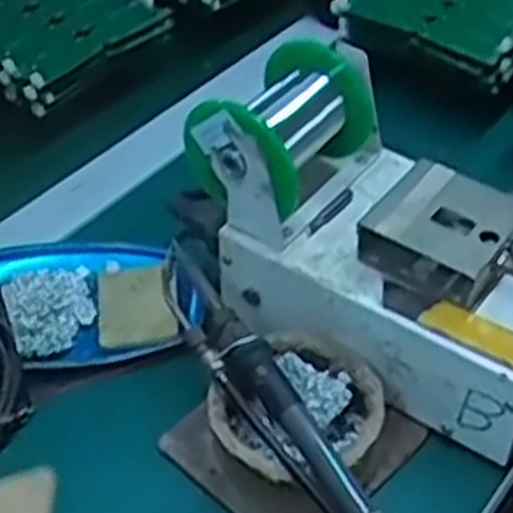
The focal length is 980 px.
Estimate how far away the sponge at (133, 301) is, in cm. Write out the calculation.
Edge pixels: (137, 267), (137, 346)
Physical span ≈ 4.4 cm
Apparent span = 346 - 267 = 79 px
Distance from the camera = focal length · physical span / apparent span = 980 · 4.4 / 79 = 54.6 cm
